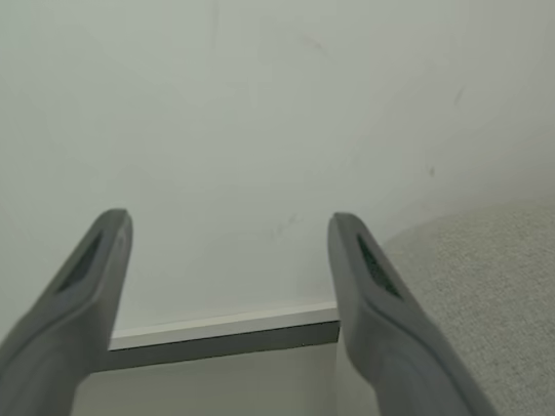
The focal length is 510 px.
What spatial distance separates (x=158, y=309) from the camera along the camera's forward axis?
694 mm

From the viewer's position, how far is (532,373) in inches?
10.24

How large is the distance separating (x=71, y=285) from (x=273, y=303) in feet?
2.08

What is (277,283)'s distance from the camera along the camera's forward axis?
2.268ft

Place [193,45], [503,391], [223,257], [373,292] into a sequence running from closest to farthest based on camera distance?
1. [373,292]
2. [503,391]
3. [193,45]
4. [223,257]

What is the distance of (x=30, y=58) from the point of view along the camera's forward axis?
0.50 m

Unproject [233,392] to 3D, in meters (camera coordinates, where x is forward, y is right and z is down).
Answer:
(0.676, -0.059, 0.240)

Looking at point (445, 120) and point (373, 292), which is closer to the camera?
point (373, 292)

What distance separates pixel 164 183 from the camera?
0.60m

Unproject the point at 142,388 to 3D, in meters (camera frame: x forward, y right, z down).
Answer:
(0.697, -0.186, 0.247)

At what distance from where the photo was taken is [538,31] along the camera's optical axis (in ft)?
1.80

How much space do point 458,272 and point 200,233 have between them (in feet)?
1.22

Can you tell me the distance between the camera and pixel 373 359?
84 mm

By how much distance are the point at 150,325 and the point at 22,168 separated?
0.28 metres

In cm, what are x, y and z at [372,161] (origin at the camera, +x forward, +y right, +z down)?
(60.9, 11.3, -5.6)

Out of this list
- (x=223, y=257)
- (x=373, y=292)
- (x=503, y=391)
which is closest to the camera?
(x=373, y=292)

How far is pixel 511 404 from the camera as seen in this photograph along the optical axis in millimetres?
254

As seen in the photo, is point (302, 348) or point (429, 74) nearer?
point (429, 74)

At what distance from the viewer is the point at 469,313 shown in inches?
11.98

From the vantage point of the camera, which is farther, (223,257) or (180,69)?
(223,257)

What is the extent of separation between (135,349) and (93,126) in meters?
0.34

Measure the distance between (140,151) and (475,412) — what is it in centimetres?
54.4

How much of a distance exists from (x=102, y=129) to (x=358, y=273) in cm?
51.9
